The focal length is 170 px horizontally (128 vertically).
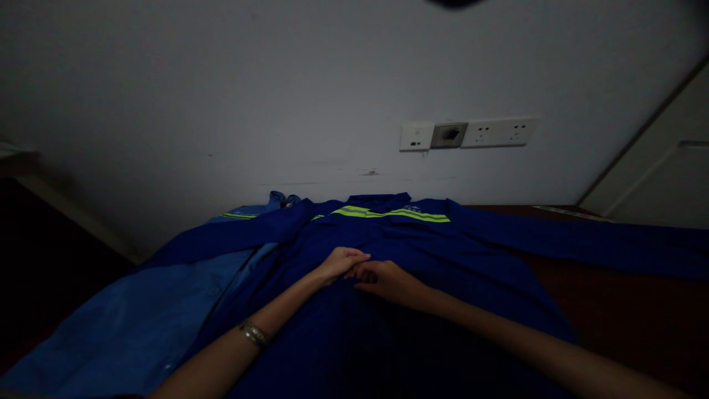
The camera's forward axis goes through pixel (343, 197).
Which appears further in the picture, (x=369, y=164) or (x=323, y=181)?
(x=323, y=181)

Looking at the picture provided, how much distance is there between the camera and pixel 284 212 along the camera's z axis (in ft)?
1.928

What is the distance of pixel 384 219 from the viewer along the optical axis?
49.1cm

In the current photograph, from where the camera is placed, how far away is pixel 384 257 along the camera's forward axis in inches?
14.18

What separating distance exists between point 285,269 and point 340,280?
11.8 centimetres

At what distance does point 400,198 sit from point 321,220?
0.292 metres

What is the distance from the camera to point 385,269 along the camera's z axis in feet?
0.909

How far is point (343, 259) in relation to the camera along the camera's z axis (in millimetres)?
331

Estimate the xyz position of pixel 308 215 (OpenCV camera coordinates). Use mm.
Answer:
(-116, 80, 561)

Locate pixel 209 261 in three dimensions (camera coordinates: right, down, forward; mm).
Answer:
(-311, 198, 397)

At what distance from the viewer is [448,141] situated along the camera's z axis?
492 mm

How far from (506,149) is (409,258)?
1.659ft

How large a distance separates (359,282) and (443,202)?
1.465 feet

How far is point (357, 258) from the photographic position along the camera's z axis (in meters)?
0.343

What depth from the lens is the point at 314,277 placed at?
0.300 meters

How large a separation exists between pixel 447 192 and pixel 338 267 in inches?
19.00

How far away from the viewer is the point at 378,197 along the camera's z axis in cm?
61.8

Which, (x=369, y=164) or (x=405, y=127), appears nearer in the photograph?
(x=405, y=127)

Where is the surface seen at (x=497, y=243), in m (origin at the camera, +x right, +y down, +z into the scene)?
(0.352, 0.141, 0.390)

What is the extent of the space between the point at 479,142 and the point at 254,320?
2.327ft
